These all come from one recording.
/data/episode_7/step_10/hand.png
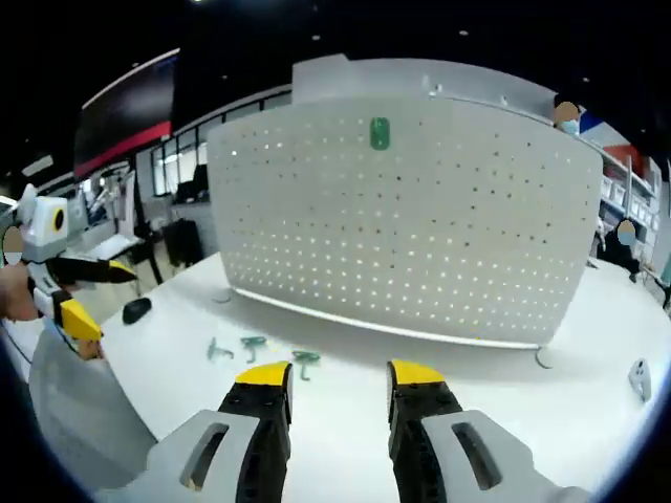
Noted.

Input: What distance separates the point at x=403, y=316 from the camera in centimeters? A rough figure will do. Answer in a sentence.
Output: The distance between the lens and the point at x=403, y=316 is 35 centimeters.
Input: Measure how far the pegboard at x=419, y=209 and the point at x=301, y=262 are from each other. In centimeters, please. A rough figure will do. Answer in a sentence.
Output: The 3D distance between the pegboard at x=419, y=209 and the point at x=301, y=262 comes to 21 centimeters.
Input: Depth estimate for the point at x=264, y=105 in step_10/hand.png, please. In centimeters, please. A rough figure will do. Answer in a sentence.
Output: From the lens, the point at x=264, y=105 in step_10/hand.png is about 320 centimeters away.
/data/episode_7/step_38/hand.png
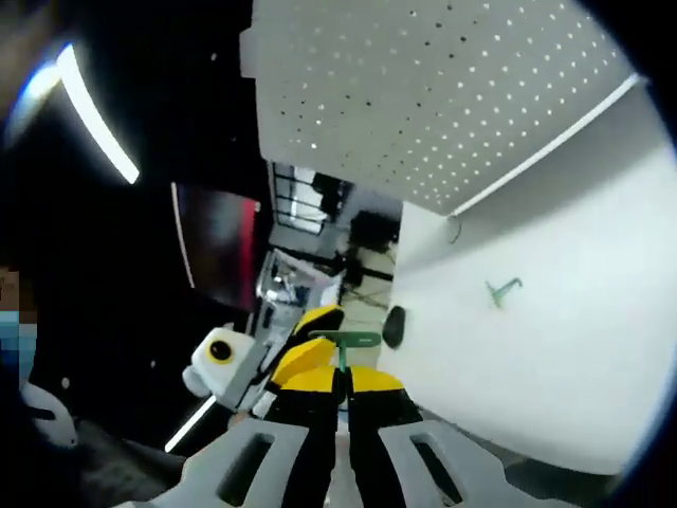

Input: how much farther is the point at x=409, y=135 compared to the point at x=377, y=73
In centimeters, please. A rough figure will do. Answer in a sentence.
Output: Measured from the camera, the point at x=409, y=135 sits behind the point at x=377, y=73 by 8 centimeters.
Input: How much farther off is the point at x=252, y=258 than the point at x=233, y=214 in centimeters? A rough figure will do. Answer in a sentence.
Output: How much farther the point at x=252, y=258 is than the point at x=233, y=214 from the camera: 12 centimeters.
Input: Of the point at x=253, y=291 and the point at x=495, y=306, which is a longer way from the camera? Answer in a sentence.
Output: In this photo, of the point at x=253, y=291 and the point at x=495, y=306, the more distant one is the point at x=253, y=291.
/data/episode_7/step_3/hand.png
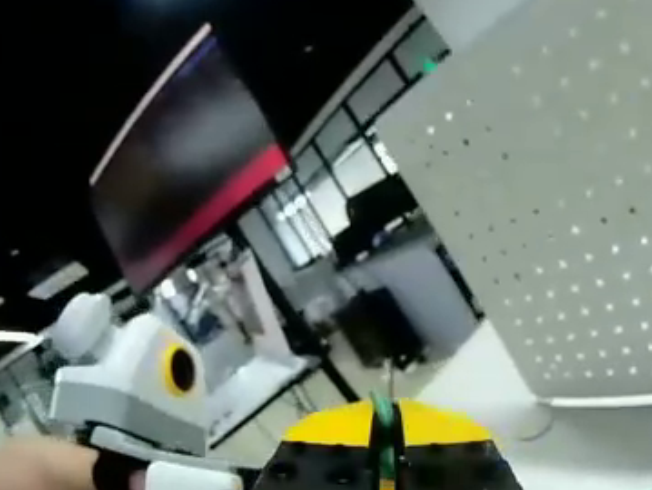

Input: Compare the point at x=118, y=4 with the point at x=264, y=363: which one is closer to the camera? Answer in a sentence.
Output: The nearer to the camera, of the point at x=118, y=4 and the point at x=264, y=363, is the point at x=264, y=363.
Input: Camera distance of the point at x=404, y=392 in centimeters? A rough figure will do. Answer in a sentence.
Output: The point at x=404, y=392 has a depth from the camera of 233 centimeters.
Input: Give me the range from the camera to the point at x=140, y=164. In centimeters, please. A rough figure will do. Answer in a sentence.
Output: In this image, the depth of the point at x=140, y=164 is roughly 78 centimeters.
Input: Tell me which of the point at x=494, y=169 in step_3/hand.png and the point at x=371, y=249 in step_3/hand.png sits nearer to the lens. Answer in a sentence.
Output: Checking the point at x=494, y=169 in step_3/hand.png against the point at x=371, y=249 in step_3/hand.png, the one with less depth is the point at x=494, y=169 in step_3/hand.png.
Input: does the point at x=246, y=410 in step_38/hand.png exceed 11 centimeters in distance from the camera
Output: yes
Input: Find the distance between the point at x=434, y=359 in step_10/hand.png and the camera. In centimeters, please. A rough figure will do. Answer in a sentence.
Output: Measured from the camera, the point at x=434, y=359 in step_10/hand.png is 30 centimeters away.
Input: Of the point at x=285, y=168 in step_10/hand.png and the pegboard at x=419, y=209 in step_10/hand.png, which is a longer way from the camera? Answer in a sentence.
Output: Comparing the point at x=285, y=168 in step_10/hand.png with the pegboard at x=419, y=209 in step_10/hand.png, the object at greater depth is the point at x=285, y=168 in step_10/hand.png.
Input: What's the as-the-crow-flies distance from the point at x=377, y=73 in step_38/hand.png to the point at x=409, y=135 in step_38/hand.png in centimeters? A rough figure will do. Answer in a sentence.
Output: Going straight from the point at x=377, y=73 in step_38/hand.png to the point at x=409, y=135 in step_38/hand.png covers 10 centimeters.
